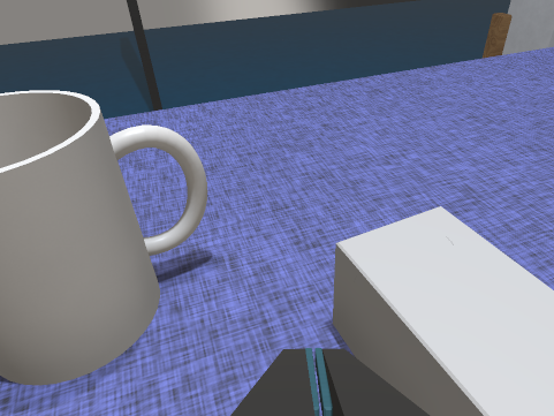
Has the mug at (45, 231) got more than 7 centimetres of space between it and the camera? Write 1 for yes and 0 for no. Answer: 1
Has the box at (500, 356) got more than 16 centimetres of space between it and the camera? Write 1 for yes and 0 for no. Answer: 0
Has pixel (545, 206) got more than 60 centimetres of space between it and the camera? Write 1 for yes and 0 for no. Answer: 0
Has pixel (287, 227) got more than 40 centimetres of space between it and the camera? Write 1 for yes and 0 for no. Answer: 0
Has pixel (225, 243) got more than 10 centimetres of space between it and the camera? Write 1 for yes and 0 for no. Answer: 1
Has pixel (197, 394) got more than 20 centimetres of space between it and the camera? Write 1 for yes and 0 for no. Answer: 0
